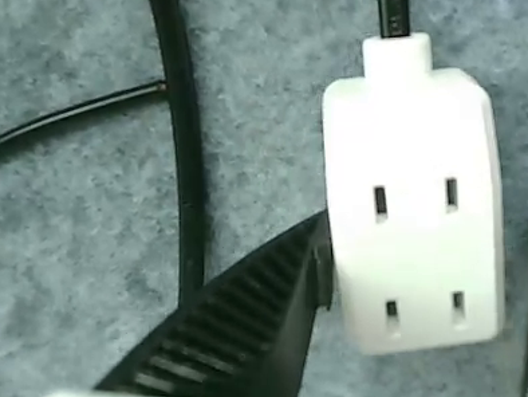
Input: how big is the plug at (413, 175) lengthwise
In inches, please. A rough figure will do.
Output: The estimate for the length of the plug at (413, 175) is 2 inches.
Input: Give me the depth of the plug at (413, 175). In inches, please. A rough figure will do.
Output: Seen from the camera, the plug at (413, 175) lies at a depth of 4 inches.
